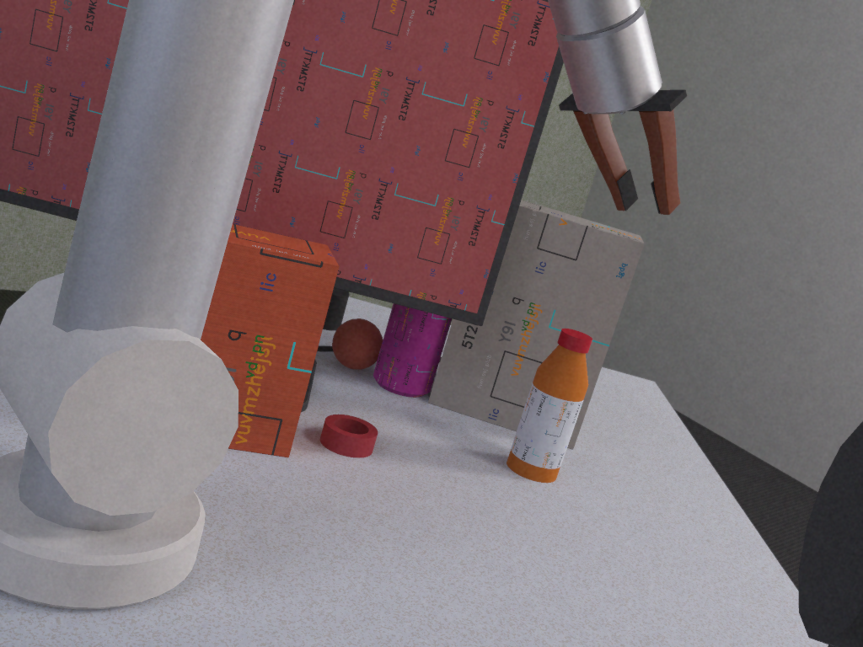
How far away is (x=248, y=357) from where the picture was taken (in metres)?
0.75

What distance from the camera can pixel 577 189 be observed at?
15.008ft

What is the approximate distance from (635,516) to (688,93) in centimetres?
365.3

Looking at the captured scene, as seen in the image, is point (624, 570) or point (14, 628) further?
point (624, 570)

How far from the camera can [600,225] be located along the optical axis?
3.241 ft

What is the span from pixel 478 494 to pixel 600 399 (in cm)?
42.8

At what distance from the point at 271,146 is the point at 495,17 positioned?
0.782 ft

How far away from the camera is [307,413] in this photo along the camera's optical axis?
895 millimetres

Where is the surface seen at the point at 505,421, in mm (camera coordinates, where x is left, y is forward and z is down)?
(-79, 1008, 105)

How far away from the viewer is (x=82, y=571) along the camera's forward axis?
0.52 metres

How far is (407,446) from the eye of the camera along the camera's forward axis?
0.89m

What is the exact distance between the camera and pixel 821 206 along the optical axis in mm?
3664

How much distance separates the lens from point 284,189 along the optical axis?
899mm

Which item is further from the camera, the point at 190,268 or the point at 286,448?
the point at 286,448

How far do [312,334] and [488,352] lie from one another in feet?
0.92

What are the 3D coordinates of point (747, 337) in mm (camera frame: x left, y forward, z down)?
(-1296, 3883, 57)

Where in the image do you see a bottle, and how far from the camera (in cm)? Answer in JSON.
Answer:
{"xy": [551, 409], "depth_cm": 87.4}

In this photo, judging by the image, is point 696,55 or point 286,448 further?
point 696,55
